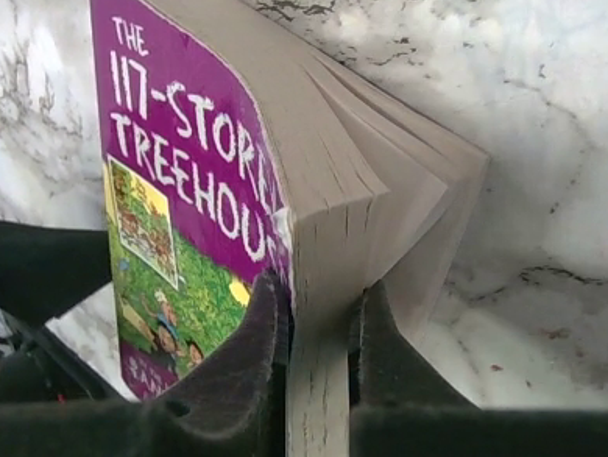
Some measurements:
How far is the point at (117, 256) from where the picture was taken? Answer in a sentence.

In this image, the depth of the point at (117, 256) is roughly 24.5 centimeters.

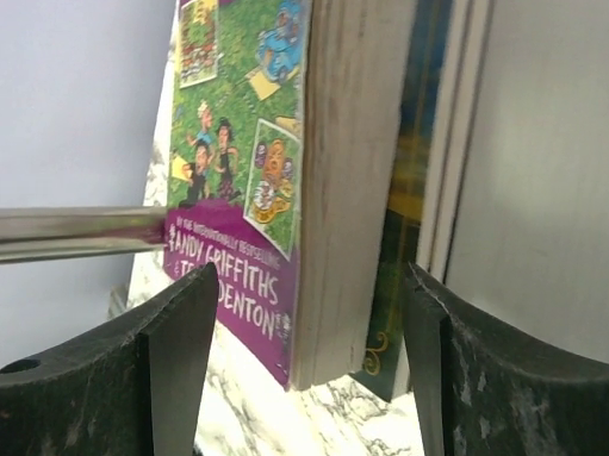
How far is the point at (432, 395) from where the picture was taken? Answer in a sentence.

In this image, the depth of the point at (432, 395) is roughly 10.7 centimeters.

